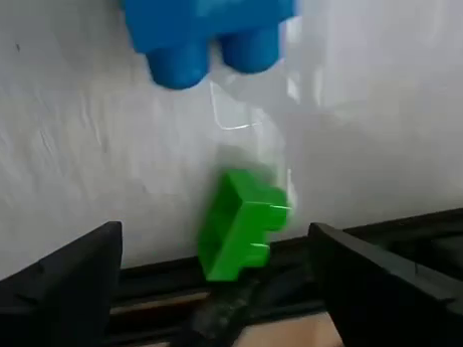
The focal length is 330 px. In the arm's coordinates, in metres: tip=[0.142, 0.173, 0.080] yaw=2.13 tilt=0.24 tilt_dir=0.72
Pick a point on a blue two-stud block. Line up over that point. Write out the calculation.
Blue two-stud block: pixel (173, 25)
Going straight down, the gripper lands at: (200, 123)
Offset right in the image ≈ -0.014 m
Offset up in the image ≈ 0.057 m
Image right, in the arm's axes = (cos(yaw), sin(yaw)) = (cos(2.13), sin(2.13)) = (-0.531, 0.848)
Image up, in the arm's axes = (-sin(yaw), cos(yaw)) = (-0.848, -0.531)
Move = offset right · image right + offset up · image up = -0.014 · (-0.531, 0.848) + 0.057 · (-0.848, -0.531) = (-0.041, -0.042) m
Target = tip + move = (0.142, 0.173) + (-0.041, -0.042) = (0.101, 0.131) m
Distance to move = √((-0.041)² + (-0.042)²) = 0.059 m
Lined up to begin with (within 0.02 m)? 0.059 ≥ 0.02, so no
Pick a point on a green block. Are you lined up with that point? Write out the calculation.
Green block: pixel (248, 210)
Going straight down, the gripper lands at: (200, 123)
Offset right in the image ≈ 0.026 m
Offset up in the image ≈ -0.036 m
Image right, in the arm's axes = (cos(yaw), sin(yaw)) = (cos(2.13), sin(2.13)) = (-0.531, 0.848)
Image up, in the arm's axes = (-sin(yaw), cos(yaw)) = (-0.848, -0.531)
Move = offset right · image right + offset up · image up = 0.026 · (-0.531, 0.848) + (-0.036) · (-0.848, -0.531) = (0.017, 0.041) m
Target = tip + move = (0.142, 0.173) + (0.017, 0.041) = (0.159, 0.214) m
Distance to move = √(0.017² + 0.041²) = 0.044 m
Lined up (within 0.02 m)? 0.044 ≥ 0.02, so no
